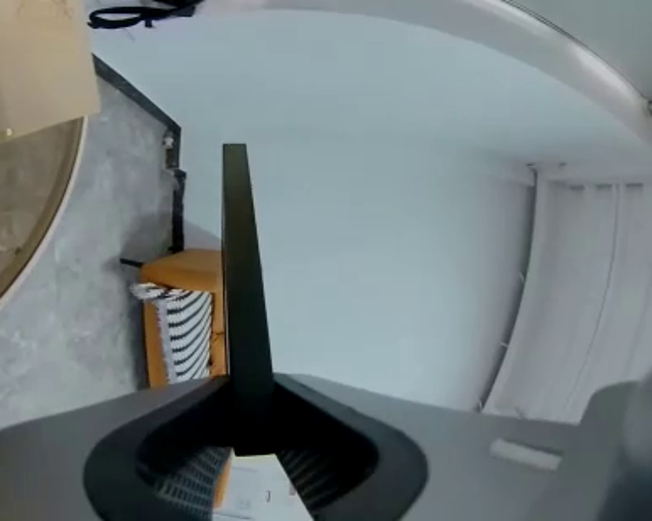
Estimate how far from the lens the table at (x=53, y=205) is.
21 cm

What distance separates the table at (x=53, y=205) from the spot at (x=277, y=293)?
146 cm

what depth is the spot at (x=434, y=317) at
183 cm

